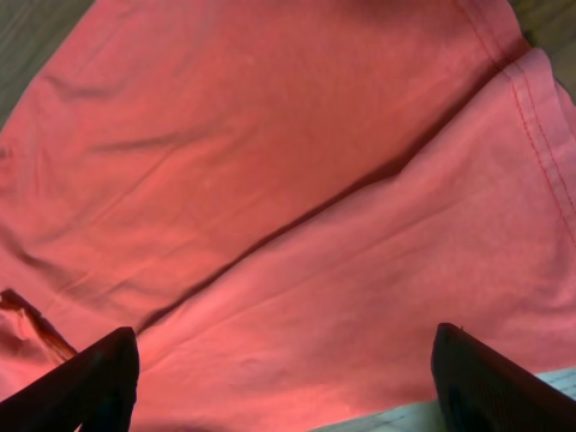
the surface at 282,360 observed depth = 298 mm
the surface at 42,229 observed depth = 357 mm
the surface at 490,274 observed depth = 232 mm
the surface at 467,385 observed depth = 79 mm
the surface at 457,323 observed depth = 242 mm
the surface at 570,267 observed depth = 218 mm
